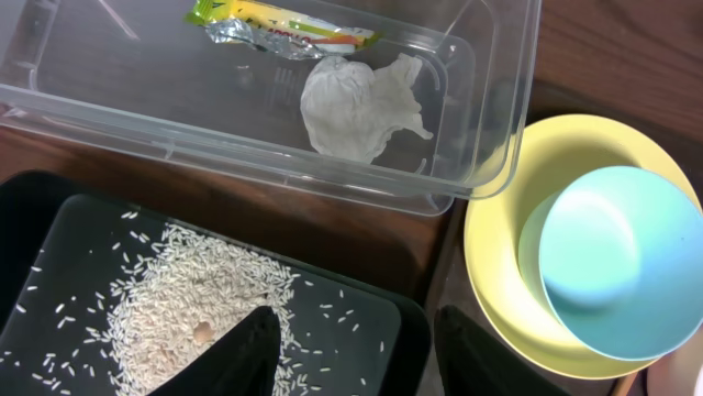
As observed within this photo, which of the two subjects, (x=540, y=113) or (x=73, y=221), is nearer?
(x=73, y=221)

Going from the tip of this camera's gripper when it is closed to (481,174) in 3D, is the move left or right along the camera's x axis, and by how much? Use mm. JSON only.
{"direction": "right", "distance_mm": 65}

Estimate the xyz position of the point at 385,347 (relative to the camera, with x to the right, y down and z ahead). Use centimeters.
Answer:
(2.2, 10.5, 25.3)

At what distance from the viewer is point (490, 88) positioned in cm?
20.1

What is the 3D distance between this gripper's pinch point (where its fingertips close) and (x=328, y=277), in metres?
0.155

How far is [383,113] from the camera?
0.238 meters

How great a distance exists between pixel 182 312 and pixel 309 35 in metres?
0.203

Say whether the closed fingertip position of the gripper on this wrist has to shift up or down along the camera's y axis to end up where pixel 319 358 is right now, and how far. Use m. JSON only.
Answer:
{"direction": "down", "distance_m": 0.077}

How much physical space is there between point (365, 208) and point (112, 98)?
0.200 metres

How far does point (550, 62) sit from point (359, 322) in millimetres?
258

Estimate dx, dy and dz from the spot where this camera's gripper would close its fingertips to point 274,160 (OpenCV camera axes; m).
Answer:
(-0.036, -0.052, 0.070)

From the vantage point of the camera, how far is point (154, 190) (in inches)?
9.96

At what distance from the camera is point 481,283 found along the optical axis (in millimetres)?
251

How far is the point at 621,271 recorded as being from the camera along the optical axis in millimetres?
267

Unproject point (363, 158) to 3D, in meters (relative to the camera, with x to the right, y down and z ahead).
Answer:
(0.006, -0.028, 0.247)

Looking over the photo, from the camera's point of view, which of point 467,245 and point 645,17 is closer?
point 467,245

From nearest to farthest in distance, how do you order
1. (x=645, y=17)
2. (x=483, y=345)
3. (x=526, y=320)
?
(x=483, y=345), (x=526, y=320), (x=645, y=17)

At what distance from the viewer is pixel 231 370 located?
6.3cm

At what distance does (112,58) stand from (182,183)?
106 millimetres

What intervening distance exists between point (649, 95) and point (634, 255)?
0.138m

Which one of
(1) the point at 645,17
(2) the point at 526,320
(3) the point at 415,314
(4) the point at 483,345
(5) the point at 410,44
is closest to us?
(4) the point at 483,345

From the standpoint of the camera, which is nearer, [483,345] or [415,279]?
[483,345]

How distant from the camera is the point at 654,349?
219mm

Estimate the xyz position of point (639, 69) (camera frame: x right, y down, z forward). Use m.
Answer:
(0.241, -0.109, 0.297)

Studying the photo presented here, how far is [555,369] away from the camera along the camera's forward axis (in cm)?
24.1

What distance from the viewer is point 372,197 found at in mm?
263

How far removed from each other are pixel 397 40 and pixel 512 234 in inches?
6.70
